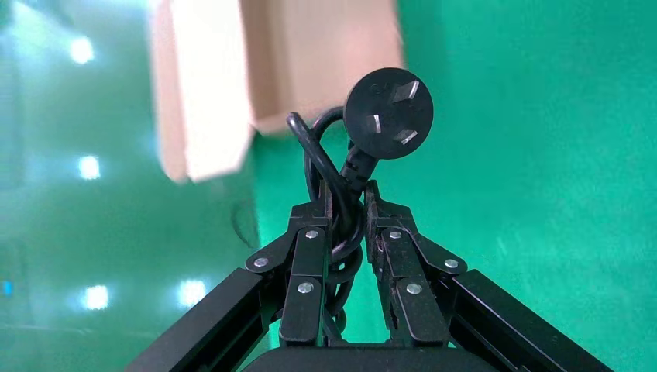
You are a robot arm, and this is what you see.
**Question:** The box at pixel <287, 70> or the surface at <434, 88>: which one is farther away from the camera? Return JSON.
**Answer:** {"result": "box at pixel <287, 70>"}

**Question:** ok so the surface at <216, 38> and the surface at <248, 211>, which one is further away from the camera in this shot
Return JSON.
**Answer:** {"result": "surface at <248, 211>"}

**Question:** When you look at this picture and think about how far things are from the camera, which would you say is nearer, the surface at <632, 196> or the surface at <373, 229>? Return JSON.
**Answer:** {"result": "surface at <373, 229>"}

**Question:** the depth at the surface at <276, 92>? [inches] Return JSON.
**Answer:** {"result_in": 17.3}

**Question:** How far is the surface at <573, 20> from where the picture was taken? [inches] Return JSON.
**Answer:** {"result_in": 12.5}

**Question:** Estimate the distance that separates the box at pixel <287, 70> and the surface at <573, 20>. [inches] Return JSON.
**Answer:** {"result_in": 12.2}

